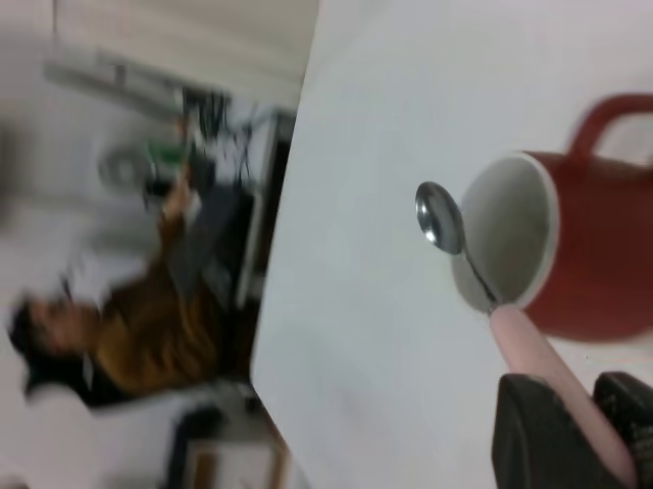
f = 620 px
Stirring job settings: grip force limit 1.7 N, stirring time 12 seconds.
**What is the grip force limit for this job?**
The grip force limit is 1.7 N.

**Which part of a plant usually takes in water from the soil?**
The roots

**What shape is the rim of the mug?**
Round

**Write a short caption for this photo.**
A gripper holds a pink-handled spoon by a red mug on a white table.

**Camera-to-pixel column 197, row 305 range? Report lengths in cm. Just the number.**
163.6

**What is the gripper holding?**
A spoon with a pink handle

